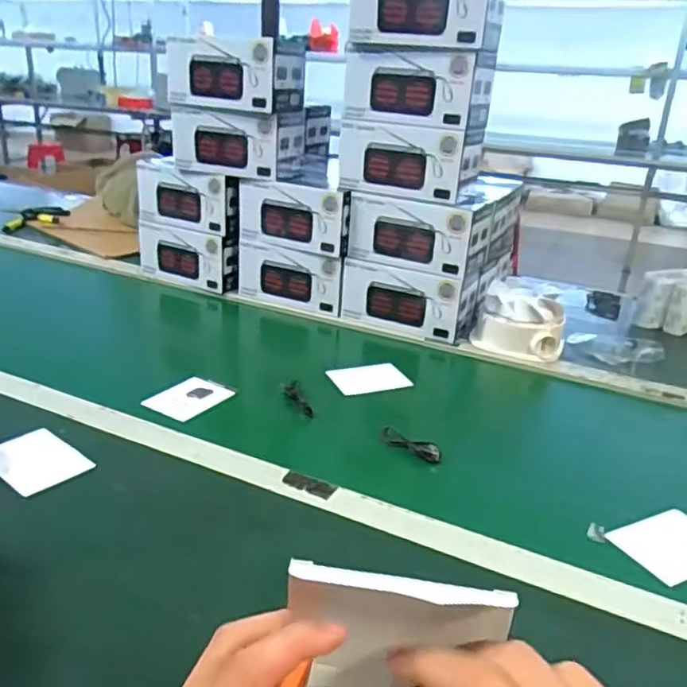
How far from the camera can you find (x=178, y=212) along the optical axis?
1056 millimetres

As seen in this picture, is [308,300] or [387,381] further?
[308,300]

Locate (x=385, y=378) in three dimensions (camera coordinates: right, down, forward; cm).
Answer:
(5.5, 4.5, 82.3)

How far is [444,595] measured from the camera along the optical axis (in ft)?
0.86

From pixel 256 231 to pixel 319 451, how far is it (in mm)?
400

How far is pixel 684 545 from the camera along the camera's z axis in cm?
56.0

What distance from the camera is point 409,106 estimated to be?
2.847 feet

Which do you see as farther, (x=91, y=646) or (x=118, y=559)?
(x=118, y=559)

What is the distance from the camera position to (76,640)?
423 millimetres

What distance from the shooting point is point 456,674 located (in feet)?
0.78

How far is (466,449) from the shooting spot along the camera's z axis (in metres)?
1.01

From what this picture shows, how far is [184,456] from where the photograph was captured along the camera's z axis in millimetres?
629

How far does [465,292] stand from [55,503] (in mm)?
628

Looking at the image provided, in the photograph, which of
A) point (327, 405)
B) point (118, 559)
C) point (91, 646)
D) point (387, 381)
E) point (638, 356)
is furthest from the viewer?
point (327, 405)

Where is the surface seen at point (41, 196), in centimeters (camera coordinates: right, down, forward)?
(-79.2, -38.7, 164.6)

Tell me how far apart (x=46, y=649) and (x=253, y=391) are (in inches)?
27.43

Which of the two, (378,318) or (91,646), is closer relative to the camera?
(91,646)

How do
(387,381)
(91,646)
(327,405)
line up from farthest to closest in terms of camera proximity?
(327,405)
(387,381)
(91,646)

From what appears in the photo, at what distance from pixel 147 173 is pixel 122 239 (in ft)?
1.15

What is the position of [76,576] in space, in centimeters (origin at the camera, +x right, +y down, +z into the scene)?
(-19.7, 17.3, 46.4)

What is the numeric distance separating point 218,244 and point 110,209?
1.424ft

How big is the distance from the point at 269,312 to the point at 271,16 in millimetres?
1833

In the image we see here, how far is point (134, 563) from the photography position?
0.48 metres
